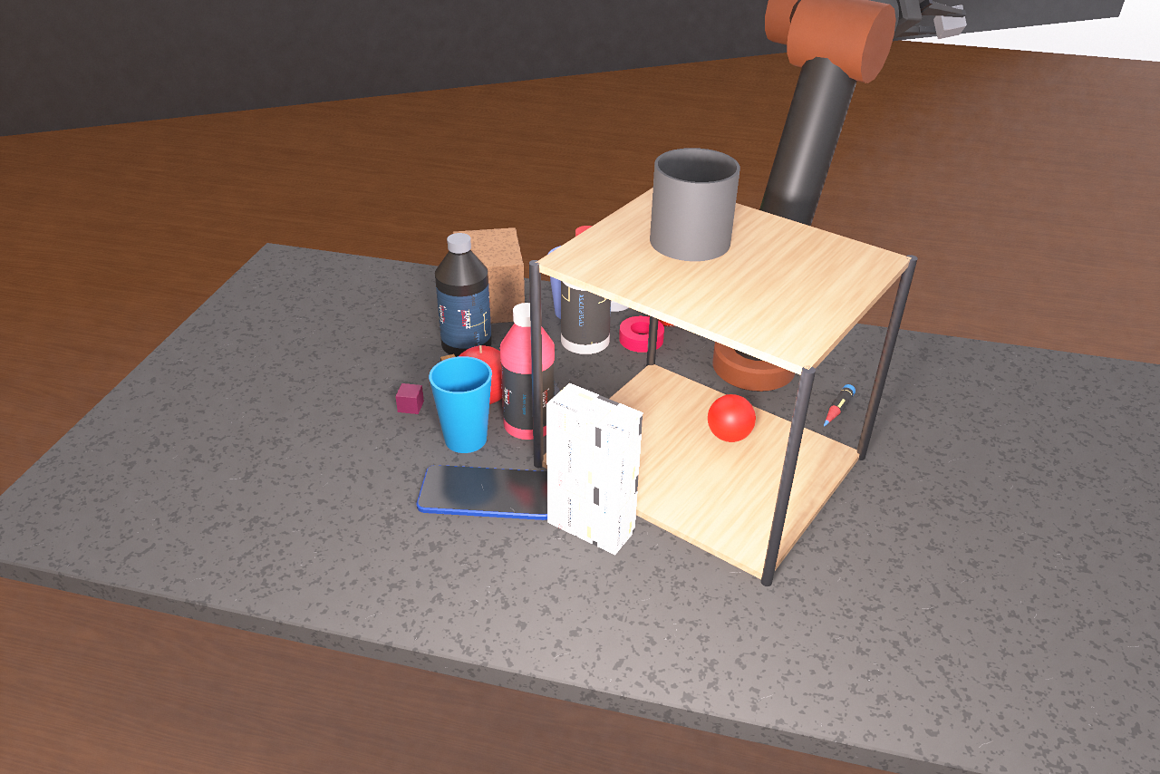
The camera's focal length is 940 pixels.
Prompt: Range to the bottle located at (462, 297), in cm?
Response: I'd say 120.8 cm.

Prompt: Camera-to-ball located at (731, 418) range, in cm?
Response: Estimated at 108.4 cm.

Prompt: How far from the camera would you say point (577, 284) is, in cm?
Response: I'd say 91.1 cm.

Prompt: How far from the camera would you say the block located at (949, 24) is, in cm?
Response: The depth is 133.3 cm.

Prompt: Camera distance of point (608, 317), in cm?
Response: 126.3 cm from the camera.

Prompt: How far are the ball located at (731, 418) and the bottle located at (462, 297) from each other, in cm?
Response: About 38.2 cm, straight-line.

